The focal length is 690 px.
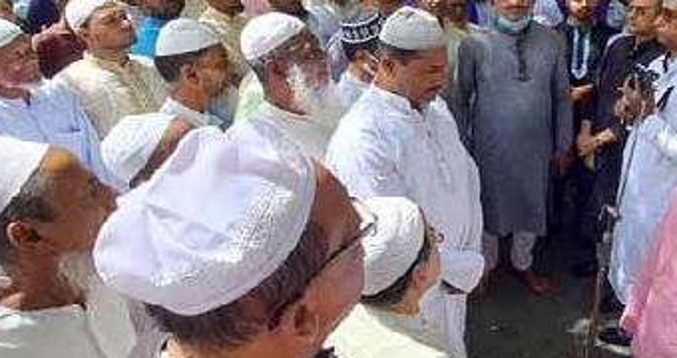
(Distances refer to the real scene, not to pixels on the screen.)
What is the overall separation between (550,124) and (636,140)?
0.97 meters

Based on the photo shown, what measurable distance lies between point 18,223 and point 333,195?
81cm

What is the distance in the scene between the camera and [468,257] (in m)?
2.84

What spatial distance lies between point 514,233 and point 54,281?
3.47 meters

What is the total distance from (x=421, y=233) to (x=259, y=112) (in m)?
1.76

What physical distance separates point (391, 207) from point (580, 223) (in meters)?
3.78

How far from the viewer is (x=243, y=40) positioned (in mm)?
3265

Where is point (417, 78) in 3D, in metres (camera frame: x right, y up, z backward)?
(0.34, 0.42, -2.94)

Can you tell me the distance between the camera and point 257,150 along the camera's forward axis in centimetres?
108

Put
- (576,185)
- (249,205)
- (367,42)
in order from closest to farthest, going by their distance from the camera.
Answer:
1. (249,205)
2. (367,42)
3. (576,185)

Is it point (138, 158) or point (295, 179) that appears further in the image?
point (138, 158)

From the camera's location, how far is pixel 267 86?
3309 millimetres

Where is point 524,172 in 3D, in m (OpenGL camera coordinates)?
(1.22, 0.05, -4.40)

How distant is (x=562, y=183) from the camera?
5.24 meters

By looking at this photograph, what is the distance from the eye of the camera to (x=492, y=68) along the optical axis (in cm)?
436

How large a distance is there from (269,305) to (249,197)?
160 millimetres

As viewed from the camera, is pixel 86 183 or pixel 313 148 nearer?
pixel 86 183

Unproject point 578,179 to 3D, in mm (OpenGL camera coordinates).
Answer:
(1845, 0, -5119)

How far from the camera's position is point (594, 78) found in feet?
16.4

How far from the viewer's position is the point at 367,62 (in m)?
3.86

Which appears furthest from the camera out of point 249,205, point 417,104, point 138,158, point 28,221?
point 417,104

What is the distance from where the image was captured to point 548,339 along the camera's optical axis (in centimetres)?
403

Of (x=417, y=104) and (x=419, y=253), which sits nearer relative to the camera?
(x=419, y=253)
